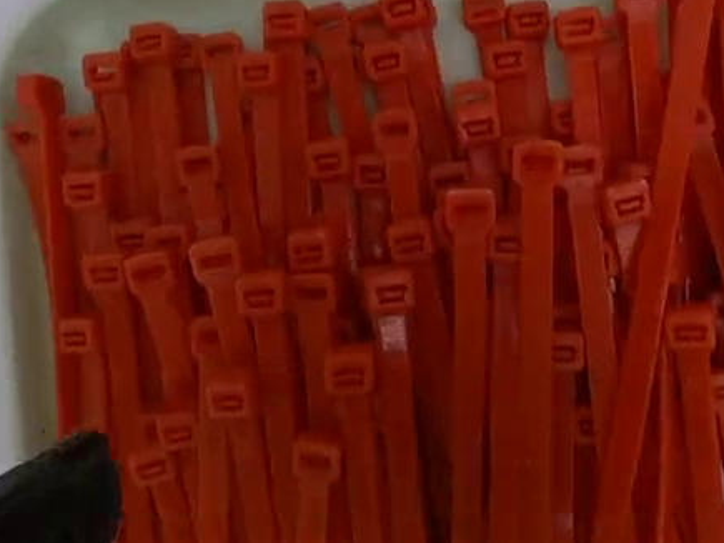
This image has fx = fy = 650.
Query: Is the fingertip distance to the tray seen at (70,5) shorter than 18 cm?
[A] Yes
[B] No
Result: [A]
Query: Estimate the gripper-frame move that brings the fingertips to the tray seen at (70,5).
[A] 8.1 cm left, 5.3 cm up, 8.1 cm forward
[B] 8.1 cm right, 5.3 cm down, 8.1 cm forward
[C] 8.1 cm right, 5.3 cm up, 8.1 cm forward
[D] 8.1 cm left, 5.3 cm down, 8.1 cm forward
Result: [A]
